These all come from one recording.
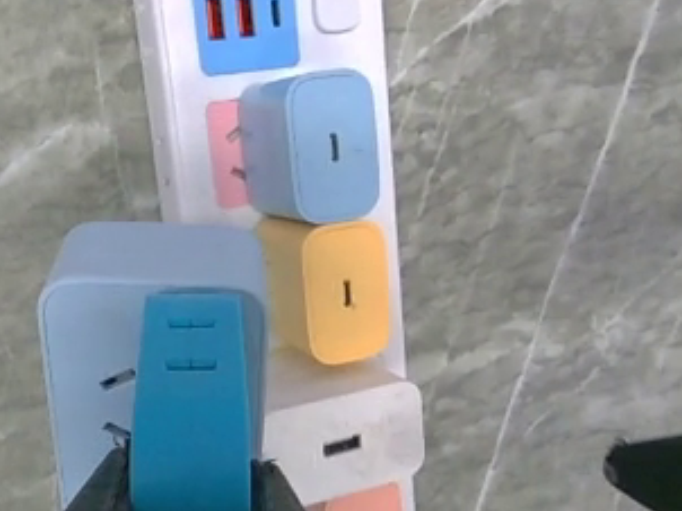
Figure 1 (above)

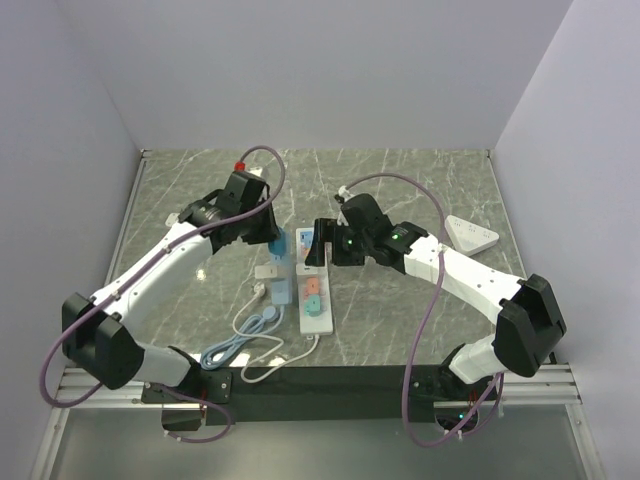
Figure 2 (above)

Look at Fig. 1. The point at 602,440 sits 41.5cm from the camera.
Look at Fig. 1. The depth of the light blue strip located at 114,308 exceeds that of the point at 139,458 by 3.8cm.
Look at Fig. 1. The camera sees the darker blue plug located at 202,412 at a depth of 12.1cm.
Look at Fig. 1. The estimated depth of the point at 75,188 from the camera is 30.0cm.
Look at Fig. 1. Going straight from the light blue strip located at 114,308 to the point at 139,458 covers 4.4cm.
